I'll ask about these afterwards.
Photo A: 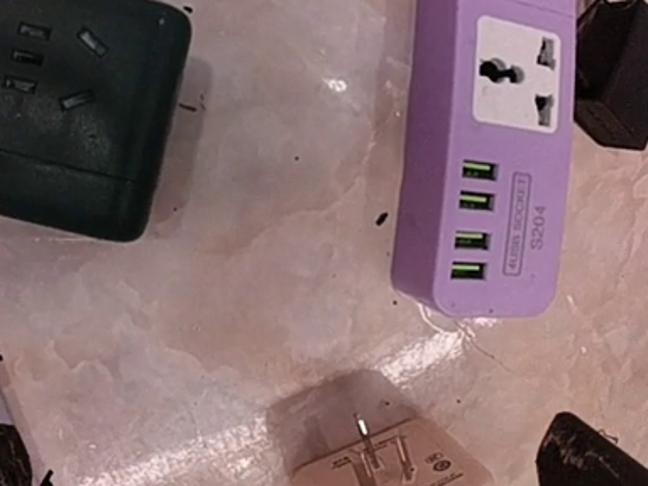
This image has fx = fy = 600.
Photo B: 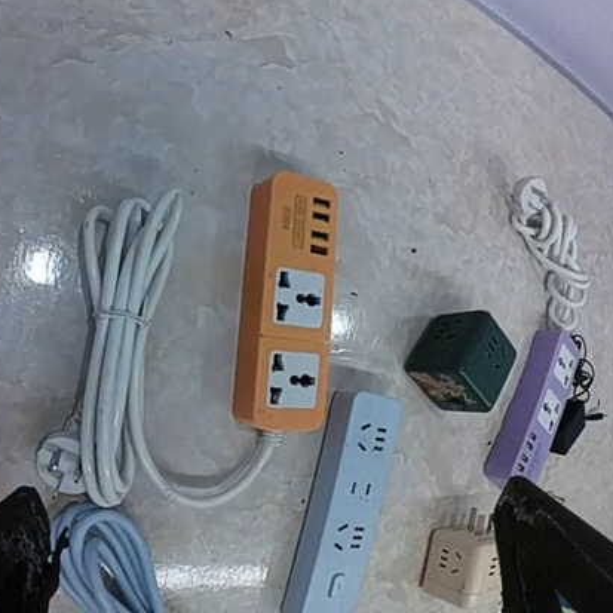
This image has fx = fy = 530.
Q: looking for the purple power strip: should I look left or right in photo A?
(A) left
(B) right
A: (B) right
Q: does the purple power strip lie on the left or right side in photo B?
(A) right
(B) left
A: (A) right
